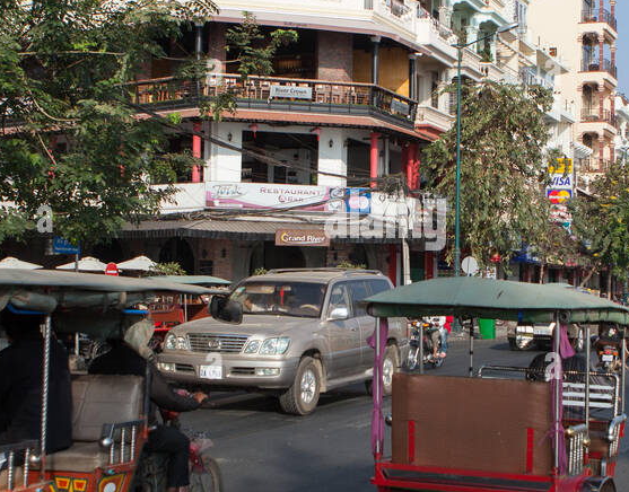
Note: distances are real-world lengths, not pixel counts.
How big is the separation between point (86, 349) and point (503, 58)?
150 feet

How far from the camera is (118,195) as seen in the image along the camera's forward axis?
15.1 metres

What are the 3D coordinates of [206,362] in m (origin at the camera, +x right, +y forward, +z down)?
(-1.57, 14.59, 1.71)

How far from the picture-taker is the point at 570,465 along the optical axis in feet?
21.1

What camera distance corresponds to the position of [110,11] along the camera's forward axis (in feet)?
50.5

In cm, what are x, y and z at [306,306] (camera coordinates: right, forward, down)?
(-11, 1583, 96)

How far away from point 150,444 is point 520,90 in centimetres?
3286

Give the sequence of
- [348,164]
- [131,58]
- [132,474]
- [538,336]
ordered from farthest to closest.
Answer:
[348,164]
[131,58]
[538,336]
[132,474]

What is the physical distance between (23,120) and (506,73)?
37.2m

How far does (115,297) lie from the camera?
6.51 m

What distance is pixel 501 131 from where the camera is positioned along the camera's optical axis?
37219 mm

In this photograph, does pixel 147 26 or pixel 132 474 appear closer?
pixel 132 474

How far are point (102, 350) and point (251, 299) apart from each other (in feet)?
27.0

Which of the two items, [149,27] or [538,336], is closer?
[538,336]

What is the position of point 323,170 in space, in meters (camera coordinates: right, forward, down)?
(0.34, 33.83, -2.54)

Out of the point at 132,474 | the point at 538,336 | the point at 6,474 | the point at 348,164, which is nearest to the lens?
the point at 6,474

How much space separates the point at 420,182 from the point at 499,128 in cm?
388

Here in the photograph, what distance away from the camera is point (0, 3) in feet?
44.8

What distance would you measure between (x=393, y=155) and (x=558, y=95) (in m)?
28.7

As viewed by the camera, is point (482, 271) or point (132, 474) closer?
point (132, 474)

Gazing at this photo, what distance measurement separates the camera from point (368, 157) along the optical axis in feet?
120

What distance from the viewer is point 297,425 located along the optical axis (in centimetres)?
1368

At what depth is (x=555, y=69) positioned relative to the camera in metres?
63.4
